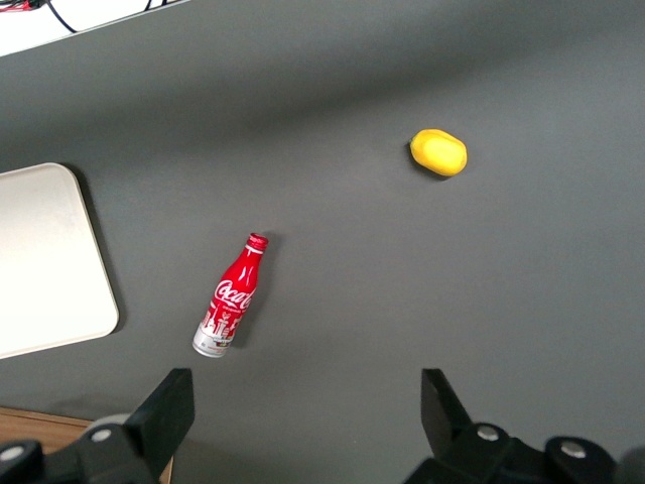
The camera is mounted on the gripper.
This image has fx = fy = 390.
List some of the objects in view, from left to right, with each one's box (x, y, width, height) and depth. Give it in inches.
white tray: [0, 163, 118, 195]; 23.2 in
brown wooden box: [0, 407, 173, 77]; 23.8 in
red coca-cola bottle: [192, 233, 76, 125]; 21.6 in
yellow lemon: [410, 129, 57, 47]; 20.6 in

